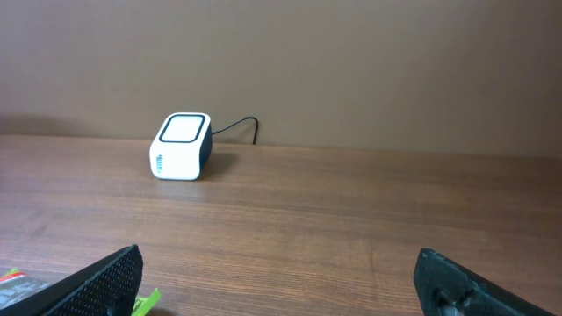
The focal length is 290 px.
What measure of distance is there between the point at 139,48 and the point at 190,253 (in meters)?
0.46

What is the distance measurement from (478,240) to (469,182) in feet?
0.54

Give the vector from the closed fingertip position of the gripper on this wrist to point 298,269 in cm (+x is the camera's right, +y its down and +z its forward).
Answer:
(2.3, 9.2, 22.7)

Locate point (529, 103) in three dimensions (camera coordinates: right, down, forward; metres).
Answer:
(0.479, -0.103, 0.538)

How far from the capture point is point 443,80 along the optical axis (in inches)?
21.27

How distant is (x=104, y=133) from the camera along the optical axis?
69.1 centimetres

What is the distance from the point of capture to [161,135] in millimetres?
507

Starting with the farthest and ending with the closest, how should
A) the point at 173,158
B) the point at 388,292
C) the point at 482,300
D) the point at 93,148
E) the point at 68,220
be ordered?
the point at 93,148 > the point at 173,158 > the point at 68,220 > the point at 388,292 > the point at 482,300

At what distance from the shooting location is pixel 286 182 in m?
0.49

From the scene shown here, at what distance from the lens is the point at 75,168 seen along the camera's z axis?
21.45 inches

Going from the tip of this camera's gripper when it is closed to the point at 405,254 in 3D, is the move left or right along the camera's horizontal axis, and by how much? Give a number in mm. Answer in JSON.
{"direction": "right", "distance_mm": 152}

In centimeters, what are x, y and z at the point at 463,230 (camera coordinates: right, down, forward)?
(24.8, 9.8, 37.9)

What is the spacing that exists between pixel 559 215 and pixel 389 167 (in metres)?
0.24

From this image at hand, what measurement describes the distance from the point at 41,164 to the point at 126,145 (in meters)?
0.16

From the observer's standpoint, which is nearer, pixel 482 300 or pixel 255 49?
pixel 482 300

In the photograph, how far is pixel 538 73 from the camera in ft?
1.69

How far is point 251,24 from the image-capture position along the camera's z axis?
53.9 centimetres

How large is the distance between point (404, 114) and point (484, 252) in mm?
311

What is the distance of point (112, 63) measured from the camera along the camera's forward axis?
0.61 m

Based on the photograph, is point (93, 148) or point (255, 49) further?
point (93, 148)

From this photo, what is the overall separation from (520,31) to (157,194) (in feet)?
2.22

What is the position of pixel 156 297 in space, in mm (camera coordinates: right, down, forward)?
(-117, 135, 272)

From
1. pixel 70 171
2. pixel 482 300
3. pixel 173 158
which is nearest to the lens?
pixel 482 300

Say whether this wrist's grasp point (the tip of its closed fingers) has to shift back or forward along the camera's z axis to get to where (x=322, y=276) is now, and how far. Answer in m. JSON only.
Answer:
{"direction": "forward", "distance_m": 0.217}

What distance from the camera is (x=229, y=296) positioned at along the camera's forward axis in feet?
0.95

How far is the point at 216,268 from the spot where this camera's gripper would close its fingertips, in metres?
0.26

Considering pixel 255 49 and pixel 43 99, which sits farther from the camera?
pixel 43 99
